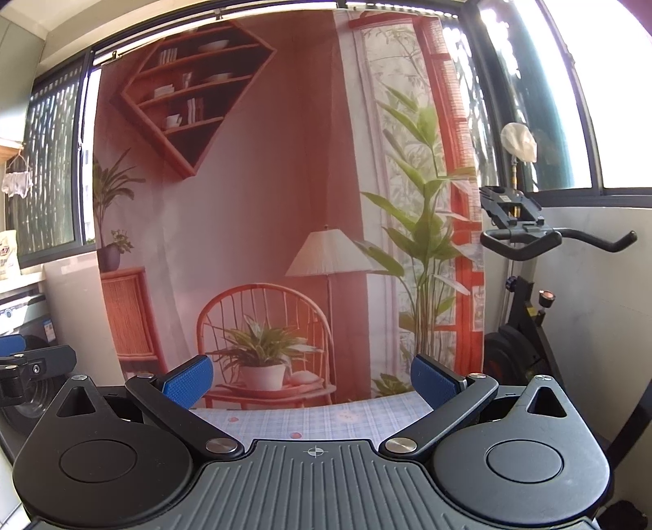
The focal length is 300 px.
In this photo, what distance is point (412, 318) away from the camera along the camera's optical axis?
881 millimetres

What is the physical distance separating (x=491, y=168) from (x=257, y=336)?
1.357 m

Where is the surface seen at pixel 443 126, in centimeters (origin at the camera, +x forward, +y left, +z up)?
(77.8, -40.2, 48.3)

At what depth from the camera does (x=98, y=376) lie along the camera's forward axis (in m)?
1.262

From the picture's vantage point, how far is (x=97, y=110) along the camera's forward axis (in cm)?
74.9

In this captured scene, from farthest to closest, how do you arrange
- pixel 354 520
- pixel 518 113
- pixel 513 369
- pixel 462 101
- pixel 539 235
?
pixel 518 113, pixel 513 369, pixel 462 101, pixel 539 235, pixel 354 520

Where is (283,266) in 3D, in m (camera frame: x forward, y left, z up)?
(0.843, 0.077, 0.050)

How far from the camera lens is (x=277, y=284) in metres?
0.851

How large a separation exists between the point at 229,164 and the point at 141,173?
0.292 meters

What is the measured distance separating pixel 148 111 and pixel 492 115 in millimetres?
1517

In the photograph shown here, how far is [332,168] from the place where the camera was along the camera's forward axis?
0.796 m

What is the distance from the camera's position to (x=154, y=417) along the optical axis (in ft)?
0.210

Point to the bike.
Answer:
(528,257)

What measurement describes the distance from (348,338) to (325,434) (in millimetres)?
321

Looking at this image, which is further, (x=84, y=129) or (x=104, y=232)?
(x=84, y=129)

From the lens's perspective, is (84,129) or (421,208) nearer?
(421,208)

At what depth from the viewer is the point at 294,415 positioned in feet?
2.384

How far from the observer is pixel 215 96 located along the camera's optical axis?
747 mm
